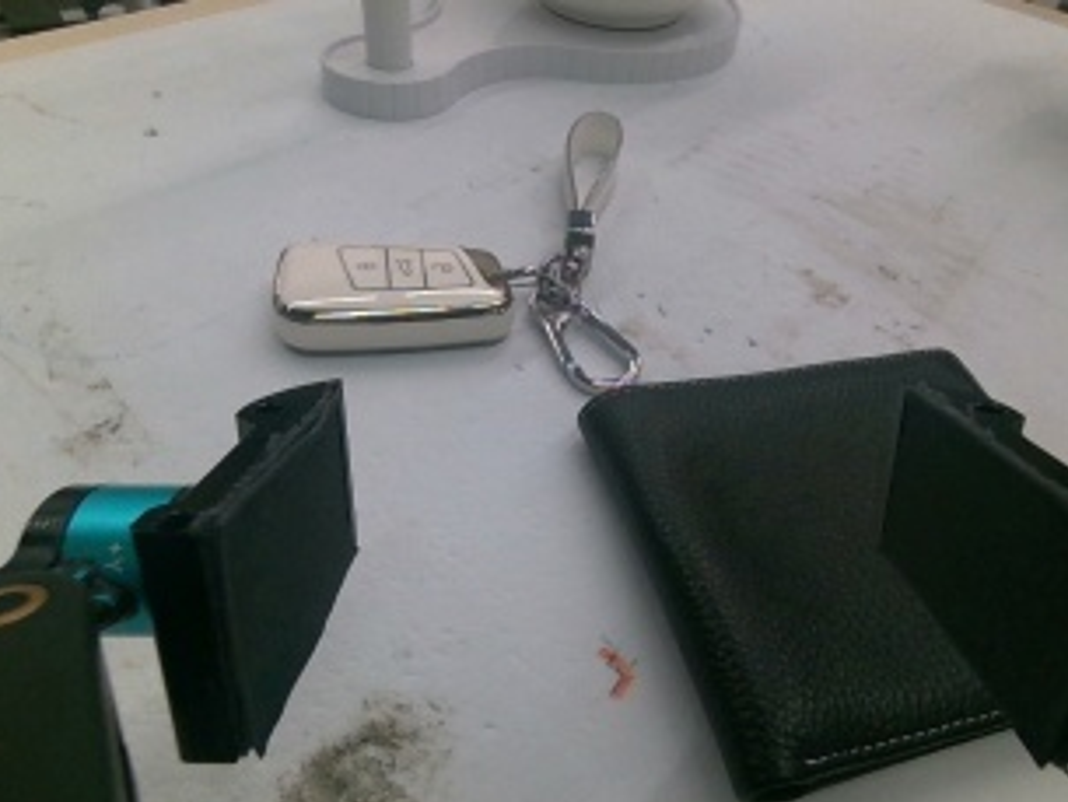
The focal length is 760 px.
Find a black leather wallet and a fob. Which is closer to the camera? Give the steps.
Black leather wallet: at (744, 460), depth: about 18.5 cm
Fob: at (362, 295), depth: about 21.2 cm
Comparison: 18.5 < 21.2
Closer: black leather wallet
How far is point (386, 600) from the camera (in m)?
0.17
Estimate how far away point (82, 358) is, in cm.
20.6
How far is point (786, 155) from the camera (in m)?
0.33
